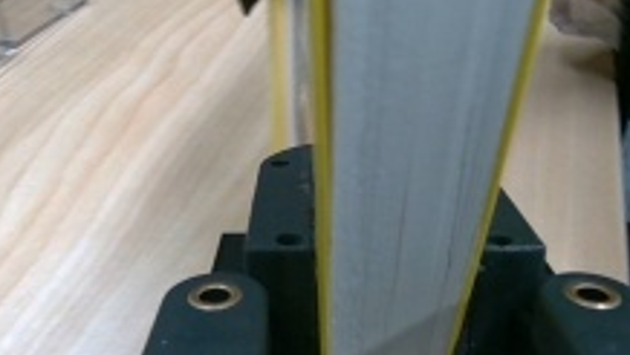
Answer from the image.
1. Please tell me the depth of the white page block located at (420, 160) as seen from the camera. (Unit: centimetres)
~6.2 centimetres
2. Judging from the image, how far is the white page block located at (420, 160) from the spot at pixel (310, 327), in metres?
~0.034 metres
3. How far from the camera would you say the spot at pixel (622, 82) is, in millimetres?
~354 millimetres
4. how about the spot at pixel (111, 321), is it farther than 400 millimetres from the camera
no
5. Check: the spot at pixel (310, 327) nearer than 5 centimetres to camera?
no
